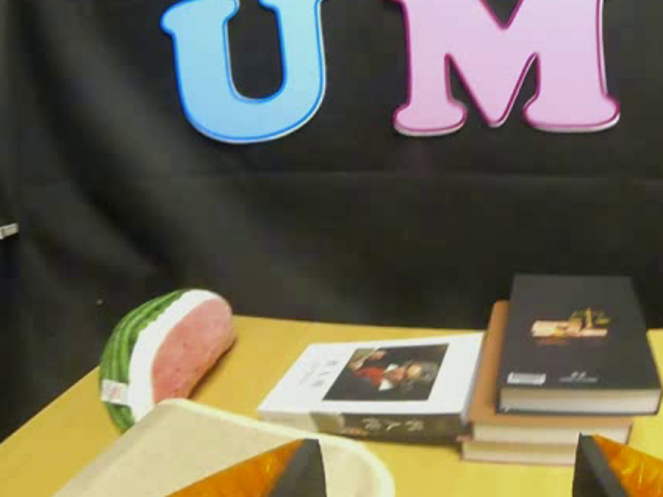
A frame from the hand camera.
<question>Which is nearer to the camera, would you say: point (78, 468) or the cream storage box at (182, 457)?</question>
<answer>The cream storage box at (182, 457)</answer>
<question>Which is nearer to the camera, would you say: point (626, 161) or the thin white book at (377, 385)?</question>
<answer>The thin white book at (377, 385)</answer>
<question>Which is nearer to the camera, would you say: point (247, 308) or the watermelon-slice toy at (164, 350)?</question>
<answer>The watermelon-slice toy at (164, 350)</answer>
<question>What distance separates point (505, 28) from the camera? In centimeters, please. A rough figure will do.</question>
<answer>Approx. 70 cm</answer>
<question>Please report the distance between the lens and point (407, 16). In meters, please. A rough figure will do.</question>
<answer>Approx. 0.74 m</answer>
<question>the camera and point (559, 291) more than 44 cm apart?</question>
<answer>Yes</answer>
